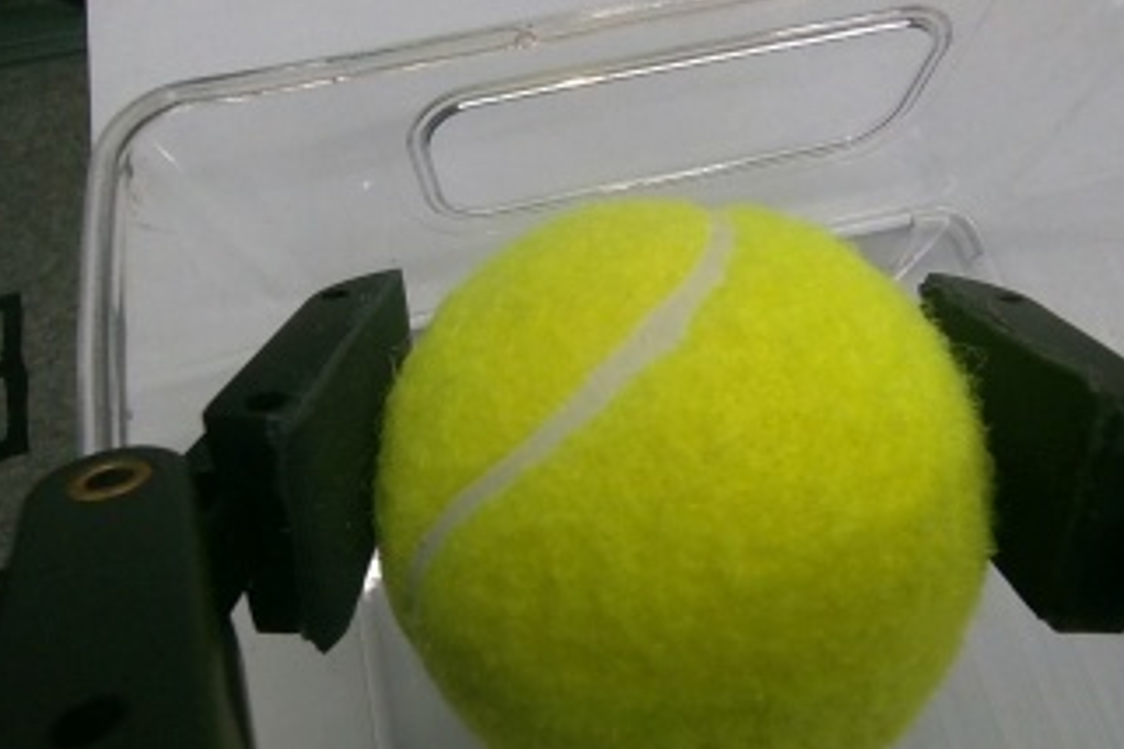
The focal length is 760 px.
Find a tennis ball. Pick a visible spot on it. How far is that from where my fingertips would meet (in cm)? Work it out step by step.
Where the fingertips would meet: at (646, 359), depth ≈ 10.8 cm
Tennis ball: at (681, 484), depth ≈ 7.0 cm
Ahead = object depth - fingertip depth = 7.0 - 10.8 = -3.8 cm
Right of the fingertips ≈ 0.2 cm
Down from the fingertips ≈ 1.3 cm
Straight-line distance = √(ahead² + right² + down²) = √((-3.8)² + 0.2² + 1.3²) = 4.0 cm
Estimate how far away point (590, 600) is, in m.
0.070
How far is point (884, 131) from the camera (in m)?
0.185
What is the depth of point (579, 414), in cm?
7.3
